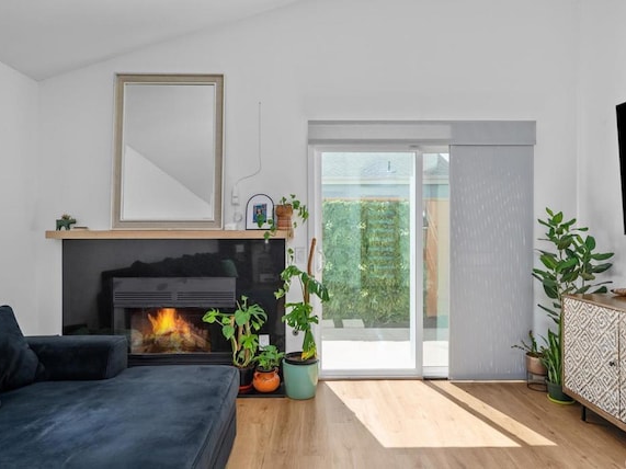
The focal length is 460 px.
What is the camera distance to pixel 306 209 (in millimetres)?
3618

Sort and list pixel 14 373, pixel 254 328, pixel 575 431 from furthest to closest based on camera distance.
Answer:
pixel 254 328, pixel 575 431, pixel 14 373

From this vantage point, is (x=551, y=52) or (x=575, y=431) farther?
(x=551, y=52)

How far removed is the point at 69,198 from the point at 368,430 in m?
2.80

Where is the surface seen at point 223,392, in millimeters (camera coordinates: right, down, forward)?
(-415, 732, 2117)

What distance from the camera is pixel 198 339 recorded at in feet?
12.0

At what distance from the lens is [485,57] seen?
3.65 m

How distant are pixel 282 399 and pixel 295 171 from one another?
67.8 inches

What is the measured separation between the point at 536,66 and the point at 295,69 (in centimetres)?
194

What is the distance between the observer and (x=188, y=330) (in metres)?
3.65

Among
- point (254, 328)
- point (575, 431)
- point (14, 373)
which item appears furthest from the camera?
point (254, 328)

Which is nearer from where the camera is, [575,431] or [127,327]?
[575,431]

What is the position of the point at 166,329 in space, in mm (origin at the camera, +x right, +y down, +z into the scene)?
(-1168, 754, 3647)

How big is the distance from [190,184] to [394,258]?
174 centimetres

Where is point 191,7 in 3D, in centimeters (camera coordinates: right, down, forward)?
(-85, -159, 320)

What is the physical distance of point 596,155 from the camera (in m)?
3.44

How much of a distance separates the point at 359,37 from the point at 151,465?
130 inches

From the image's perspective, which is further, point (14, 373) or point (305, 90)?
point (305, 90)

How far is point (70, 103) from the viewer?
3.60 metres

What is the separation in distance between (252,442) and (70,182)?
2.43 meters

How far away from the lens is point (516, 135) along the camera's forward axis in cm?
363

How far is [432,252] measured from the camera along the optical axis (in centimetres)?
380

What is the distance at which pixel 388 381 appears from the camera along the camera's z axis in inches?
143
